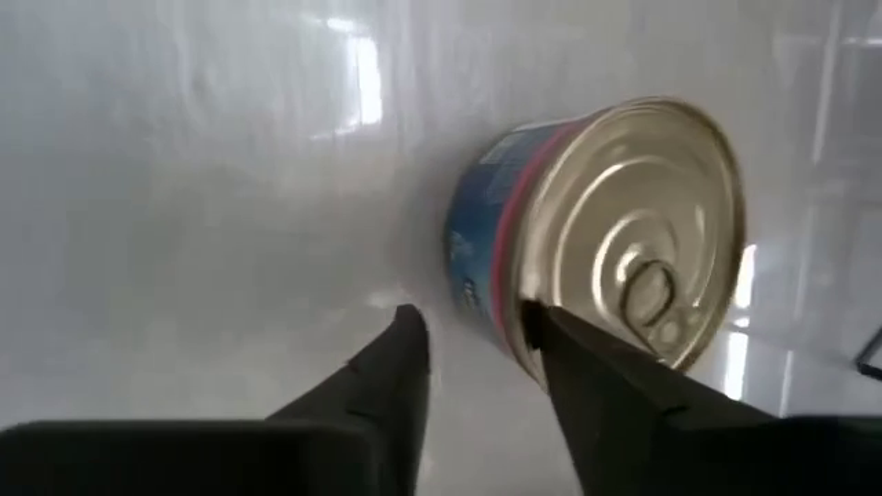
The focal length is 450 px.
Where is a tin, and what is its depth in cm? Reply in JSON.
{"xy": [596, 225], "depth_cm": 10.7}
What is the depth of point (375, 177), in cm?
12.4
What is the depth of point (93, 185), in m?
0.095
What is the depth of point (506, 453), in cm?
16.7
